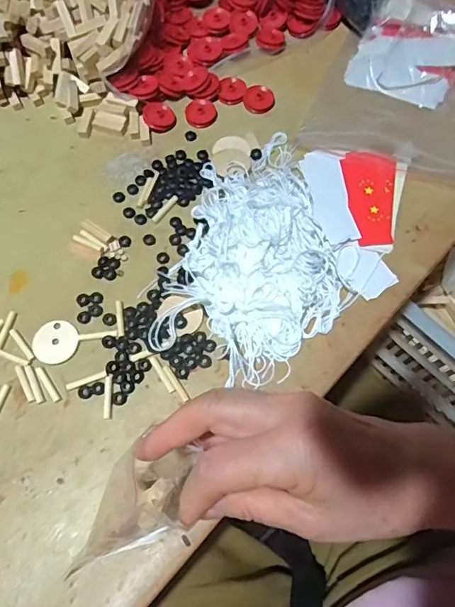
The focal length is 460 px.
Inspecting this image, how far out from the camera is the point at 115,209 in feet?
1.296

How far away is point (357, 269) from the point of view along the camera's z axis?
36.0cm

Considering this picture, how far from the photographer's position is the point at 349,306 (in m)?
0.348

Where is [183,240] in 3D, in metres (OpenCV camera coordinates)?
(-0.037, -0.053, 0.383)

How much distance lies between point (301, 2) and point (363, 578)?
0.532 meters

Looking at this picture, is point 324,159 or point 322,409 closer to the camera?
point 322,409

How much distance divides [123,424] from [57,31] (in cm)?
36.1

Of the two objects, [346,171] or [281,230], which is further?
[346,171]

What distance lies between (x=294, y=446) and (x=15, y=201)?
0.330m

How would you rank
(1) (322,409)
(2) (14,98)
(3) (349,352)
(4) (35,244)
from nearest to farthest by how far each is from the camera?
(1) (322,409) → (3) (349,352) → (4) (35,244) → (2) (14,98)

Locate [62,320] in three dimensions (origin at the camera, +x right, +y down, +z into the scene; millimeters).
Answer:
(-129, 14, 358)

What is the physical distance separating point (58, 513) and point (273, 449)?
7.21 inches

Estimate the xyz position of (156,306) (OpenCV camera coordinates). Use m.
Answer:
(-0.056, 0.002, 0.358)

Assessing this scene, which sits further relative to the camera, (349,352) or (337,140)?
(337,140)

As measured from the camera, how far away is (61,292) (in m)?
0.368

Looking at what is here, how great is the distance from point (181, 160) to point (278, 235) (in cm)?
12.6

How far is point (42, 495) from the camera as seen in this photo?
12.23 inches

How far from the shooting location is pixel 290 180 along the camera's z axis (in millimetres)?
386

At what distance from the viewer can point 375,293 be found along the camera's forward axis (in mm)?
350

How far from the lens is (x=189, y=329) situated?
350 millimetres

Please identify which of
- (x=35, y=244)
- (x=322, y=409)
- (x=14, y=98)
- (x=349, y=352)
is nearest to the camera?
(x=322, y=409)

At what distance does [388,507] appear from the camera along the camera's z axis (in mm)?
208

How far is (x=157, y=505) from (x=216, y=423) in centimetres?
7.1
